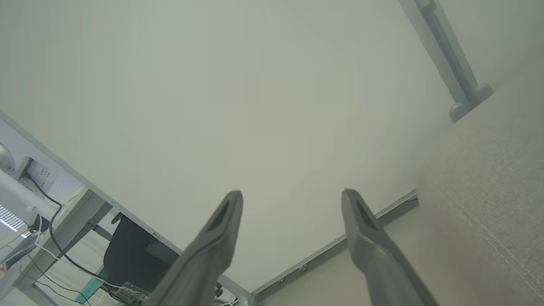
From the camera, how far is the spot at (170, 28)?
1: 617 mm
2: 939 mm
1

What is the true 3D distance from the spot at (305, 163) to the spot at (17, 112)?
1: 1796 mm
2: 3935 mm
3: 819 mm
3

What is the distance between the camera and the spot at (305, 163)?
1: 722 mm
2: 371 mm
1

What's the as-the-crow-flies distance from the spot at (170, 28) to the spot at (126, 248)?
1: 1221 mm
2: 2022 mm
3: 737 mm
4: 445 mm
1

